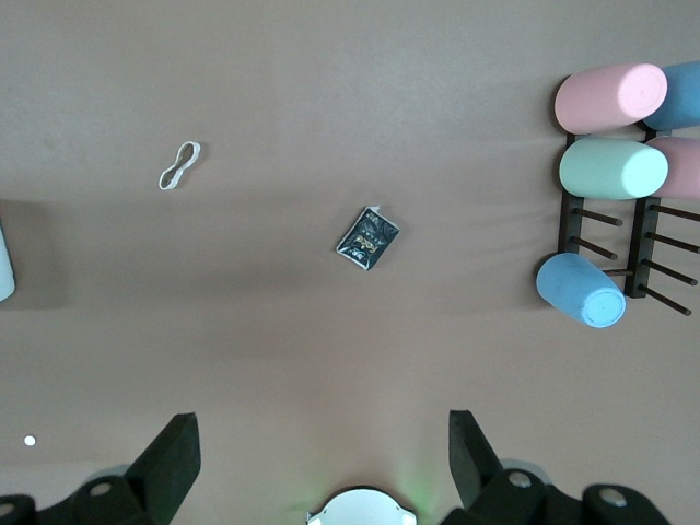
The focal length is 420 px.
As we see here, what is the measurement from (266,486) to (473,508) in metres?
0.745

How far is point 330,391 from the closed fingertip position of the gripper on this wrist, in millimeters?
532

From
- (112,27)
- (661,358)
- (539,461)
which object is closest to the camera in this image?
(112,27)

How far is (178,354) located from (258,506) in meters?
0.323

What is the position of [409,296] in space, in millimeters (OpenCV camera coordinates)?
(84, 49, 628)

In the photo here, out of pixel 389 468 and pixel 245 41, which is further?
pixel 389 468

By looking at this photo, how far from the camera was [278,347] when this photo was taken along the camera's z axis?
2.138 feet

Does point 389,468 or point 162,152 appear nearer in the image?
point 162,152

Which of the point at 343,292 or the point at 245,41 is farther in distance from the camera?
the point at 343,292

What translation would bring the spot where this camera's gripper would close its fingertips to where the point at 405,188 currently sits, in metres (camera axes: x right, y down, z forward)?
(0.083, -0.163, 0.417)

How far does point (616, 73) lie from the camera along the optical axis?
456 mm

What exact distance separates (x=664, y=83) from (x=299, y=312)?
1.718 feet

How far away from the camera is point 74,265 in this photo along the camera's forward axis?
1.987ft

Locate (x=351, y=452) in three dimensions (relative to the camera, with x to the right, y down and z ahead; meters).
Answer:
(-0.002, 0.318, 0.713)

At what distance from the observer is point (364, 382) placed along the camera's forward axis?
671 mm

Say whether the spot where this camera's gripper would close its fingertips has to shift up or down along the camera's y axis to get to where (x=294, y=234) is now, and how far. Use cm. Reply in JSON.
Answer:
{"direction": "up", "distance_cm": 10.2}

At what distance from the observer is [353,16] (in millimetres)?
516

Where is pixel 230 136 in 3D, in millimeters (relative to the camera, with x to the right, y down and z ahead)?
(-162, -169, 557)

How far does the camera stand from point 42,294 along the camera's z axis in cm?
61.9

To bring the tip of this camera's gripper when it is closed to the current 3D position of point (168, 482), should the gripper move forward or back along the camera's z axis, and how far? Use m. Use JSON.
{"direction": "back", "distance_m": 0.041}

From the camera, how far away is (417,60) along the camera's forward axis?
1.744 ft

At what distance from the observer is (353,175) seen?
57.5cm

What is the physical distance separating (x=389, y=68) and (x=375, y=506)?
2.192ft

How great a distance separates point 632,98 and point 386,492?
2.254ft

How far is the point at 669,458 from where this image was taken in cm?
72.2

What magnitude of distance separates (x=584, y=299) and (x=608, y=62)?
305 mm

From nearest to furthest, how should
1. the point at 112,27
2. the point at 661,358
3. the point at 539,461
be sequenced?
the point at 112,27
the point at 661,358
the point at 539,461
